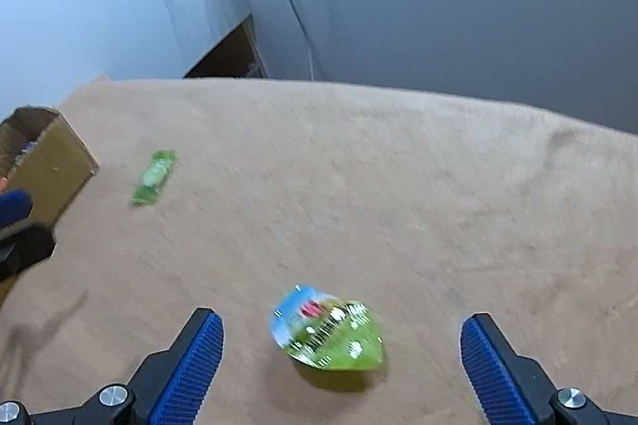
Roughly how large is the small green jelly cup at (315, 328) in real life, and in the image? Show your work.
Physical span ≈ 5.1 cm
Edge pixels: (272, 315), (383, 350)
Span in pixels = √((383 − 272)² + (350 − 315)²) = 116 px
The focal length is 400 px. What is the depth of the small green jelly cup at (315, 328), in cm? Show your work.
Distance = focal length × physical span / span in pixels = 400 × 5.1 / 116 = 17.6 cm
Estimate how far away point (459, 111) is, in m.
0.252
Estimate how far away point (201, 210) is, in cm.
24.7
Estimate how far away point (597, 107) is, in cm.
56.9
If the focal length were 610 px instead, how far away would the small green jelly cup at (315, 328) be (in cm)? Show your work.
Distance = focal length × physical span / span in pixels = 610 × 5.1 / 116 = 26.8 cm
